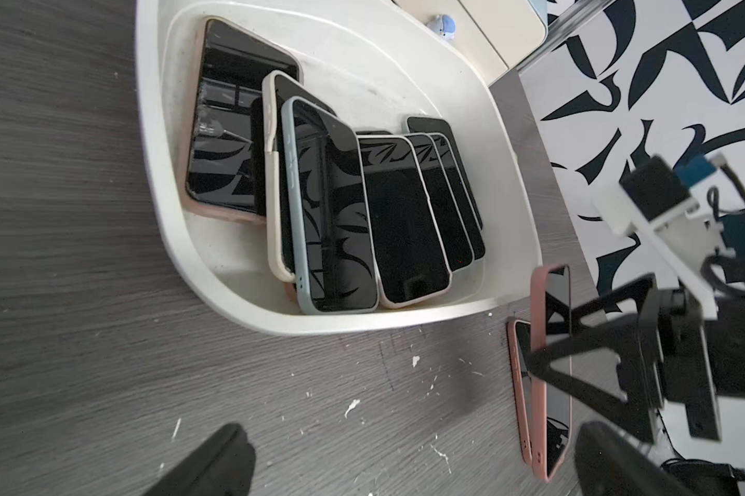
### Identify whether the pink-cased phone located at x=538, y=342 is left or right of the gripper in the image. Tell me briefly.
Easy: right.

### How far must I translate sideways so my jaws align with the pink phone located at x=549, y=305? Round it. Tell me briefly.
From here, 10 cm to the right.

### Would a move to the left bring the gripper in line with the off-white plastic storage box located at x=382, y=69?
Yep.

### What is the depth gap between the gripper fingertips and the off-white plastic storage box located at x=382, y=69, along the approach direction only? Round it. Tell me briefly.
Roughly 38 cm ahead of the tips.

### In the wrist camera's image, what's the vertical gap between the off-white plastic storage box located at x=382, y=69 and the gripper's pointing direction? Round it. Tell me briefly.
I'd say 8 cm up.

### Along the line the hand is pointing, how far ahead of the fingertips does the pink-cased phone located at x=538, y=342 lie? Round it. Tell me briefly.
13 cm from the fingertips.

